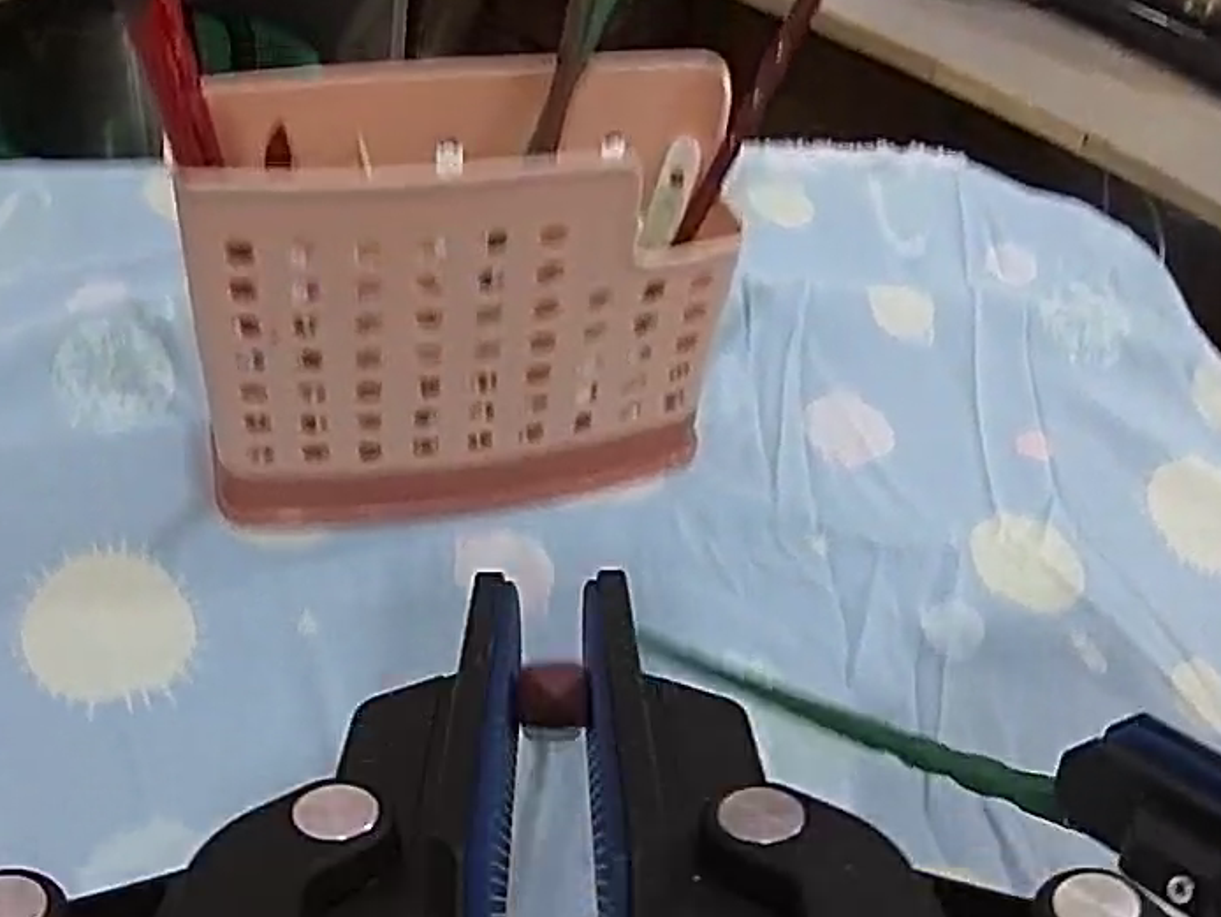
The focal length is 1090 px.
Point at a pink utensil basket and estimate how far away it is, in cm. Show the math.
Position in the image: (416, 333)
Endpoints: (190, 306), (736, 266)
Size in the image = sqrt((736 - 190)^2 + (306 - 266)^2) = 547 px
Real size: about 18.0 cm
Depth = focal length * real size / size in the image = 1090 * 18.0 / 547 = 35.9 cm
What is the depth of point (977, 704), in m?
0.343
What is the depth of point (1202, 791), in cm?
14.8
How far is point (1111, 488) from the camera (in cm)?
42.7
